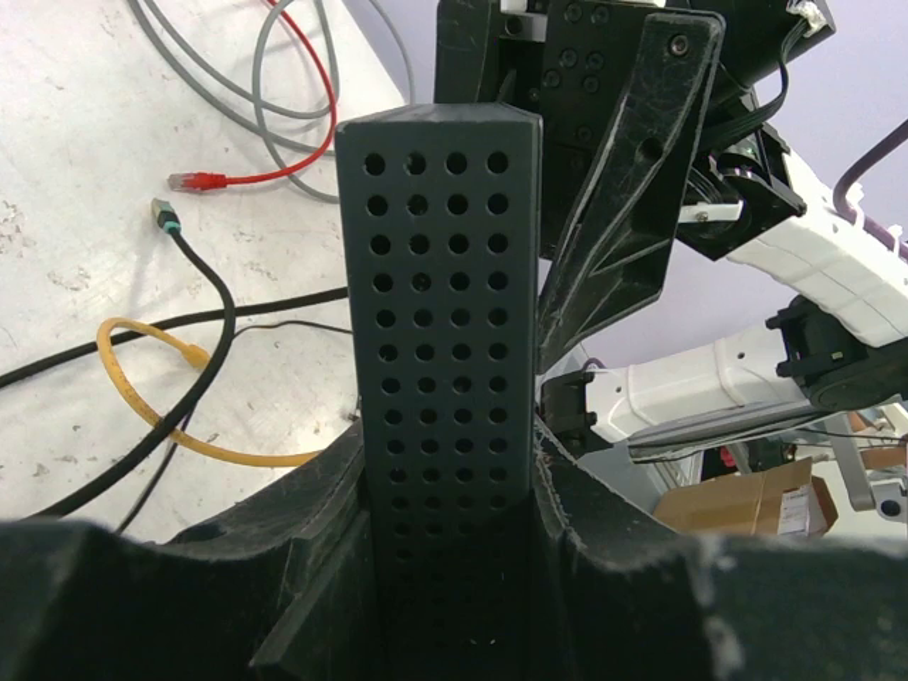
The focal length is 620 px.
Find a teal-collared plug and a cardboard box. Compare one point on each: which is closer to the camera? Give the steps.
Teal-collared plug: pixel (166, 219), depth ≈ 47.2 cm
Cardboard box: pixel (772, 502), depth ≈ 84.5 cm
Compare the depths: 47.2 < 84.5
Closer: teal-collared plug
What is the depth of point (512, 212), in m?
0.078
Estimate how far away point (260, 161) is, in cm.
58.1
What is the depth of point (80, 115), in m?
0.457
